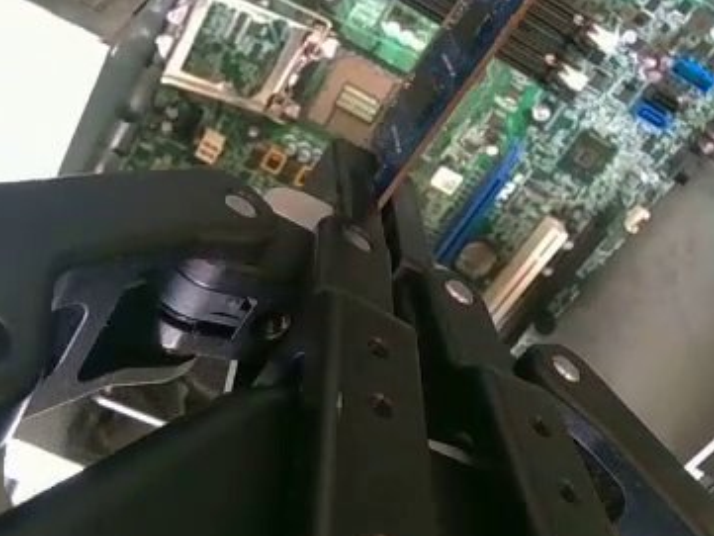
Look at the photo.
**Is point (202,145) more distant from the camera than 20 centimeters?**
Yes.

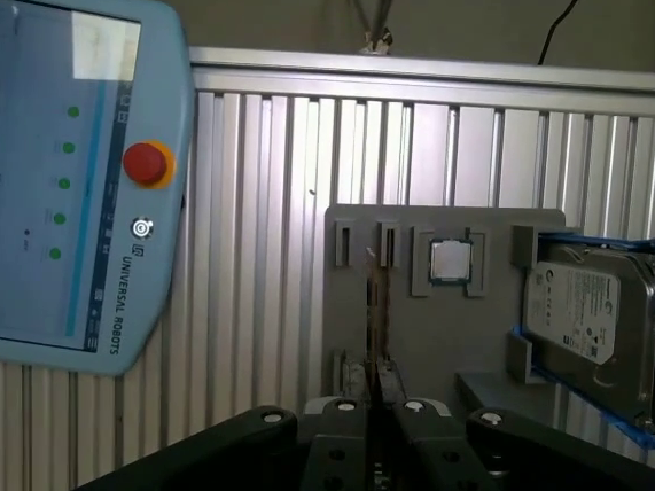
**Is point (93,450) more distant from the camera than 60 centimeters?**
No.

